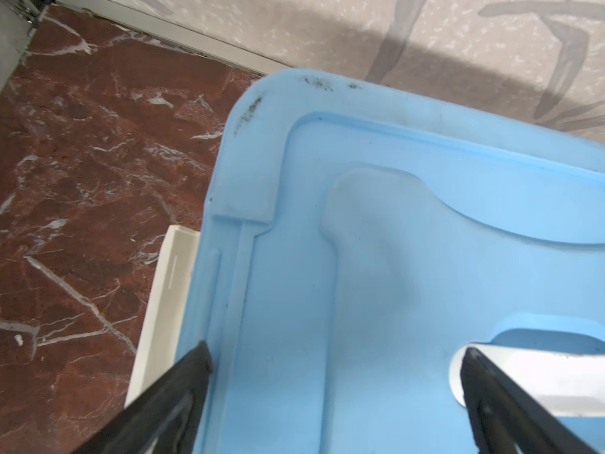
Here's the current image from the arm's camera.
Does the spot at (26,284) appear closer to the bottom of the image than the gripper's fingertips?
no
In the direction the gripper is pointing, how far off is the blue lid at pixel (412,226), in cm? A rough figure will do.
5
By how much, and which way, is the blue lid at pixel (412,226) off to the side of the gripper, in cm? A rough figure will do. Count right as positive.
+4
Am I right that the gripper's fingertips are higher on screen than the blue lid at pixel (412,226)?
no
